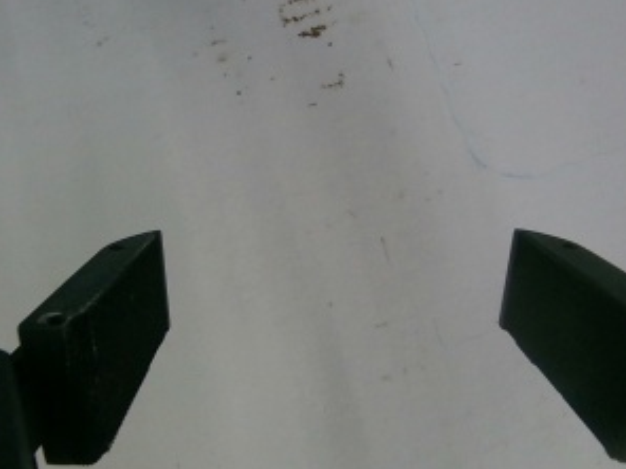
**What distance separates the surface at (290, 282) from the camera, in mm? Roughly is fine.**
241

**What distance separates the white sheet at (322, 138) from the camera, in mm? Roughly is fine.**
253

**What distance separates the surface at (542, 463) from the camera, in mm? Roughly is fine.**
241

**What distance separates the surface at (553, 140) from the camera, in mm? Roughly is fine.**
265

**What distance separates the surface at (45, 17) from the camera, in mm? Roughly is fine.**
248

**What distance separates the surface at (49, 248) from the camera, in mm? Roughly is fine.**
233

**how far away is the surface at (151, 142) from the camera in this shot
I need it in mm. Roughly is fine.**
244

